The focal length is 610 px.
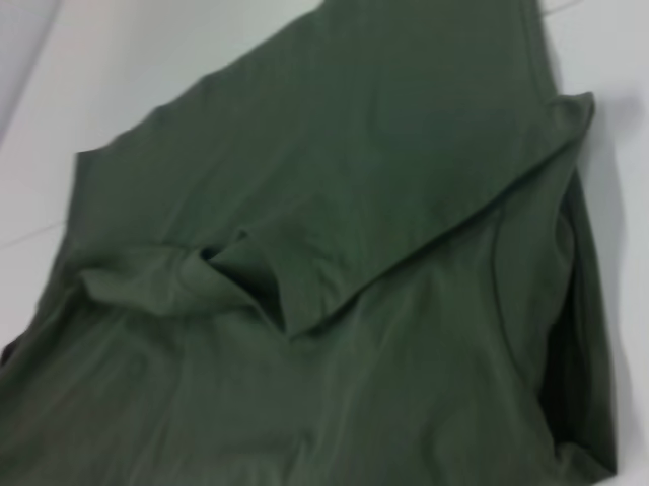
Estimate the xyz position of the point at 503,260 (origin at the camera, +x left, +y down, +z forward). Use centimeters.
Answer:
(-8.8, 0.8, 31.1)

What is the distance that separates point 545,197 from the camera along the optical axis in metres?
0.314

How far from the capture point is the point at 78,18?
1.053 metres

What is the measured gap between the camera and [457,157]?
0.365m

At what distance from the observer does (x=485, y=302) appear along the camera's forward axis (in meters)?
0.304

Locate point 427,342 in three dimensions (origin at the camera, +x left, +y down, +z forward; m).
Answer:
(-0.050, 0.049, 0.313)

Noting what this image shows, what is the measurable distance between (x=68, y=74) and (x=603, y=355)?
3.032 feet

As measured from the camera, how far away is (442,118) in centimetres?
39.1

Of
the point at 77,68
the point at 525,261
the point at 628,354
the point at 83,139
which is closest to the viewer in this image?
the point at 628,354

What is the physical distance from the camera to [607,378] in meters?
0.259

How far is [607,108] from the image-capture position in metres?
0.317

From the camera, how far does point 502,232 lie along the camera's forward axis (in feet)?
1.056

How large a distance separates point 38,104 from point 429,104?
803mm

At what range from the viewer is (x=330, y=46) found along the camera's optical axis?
510 millimetres

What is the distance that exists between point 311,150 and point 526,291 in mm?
220

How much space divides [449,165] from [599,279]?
117mm

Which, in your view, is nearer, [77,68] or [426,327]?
[426,327]

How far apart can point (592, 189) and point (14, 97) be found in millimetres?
1043

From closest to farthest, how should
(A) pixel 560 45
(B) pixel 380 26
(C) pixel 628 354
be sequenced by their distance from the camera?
(C) pixel 628 354
(A) pixel 560 45
(B) pixel 380 26

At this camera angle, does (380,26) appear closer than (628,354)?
No

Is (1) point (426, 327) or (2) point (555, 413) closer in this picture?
(2) point (555, 413)

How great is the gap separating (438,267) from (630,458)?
13.1 cm

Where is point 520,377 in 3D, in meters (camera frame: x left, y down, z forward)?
(-0.086, 0.059, 0.279)
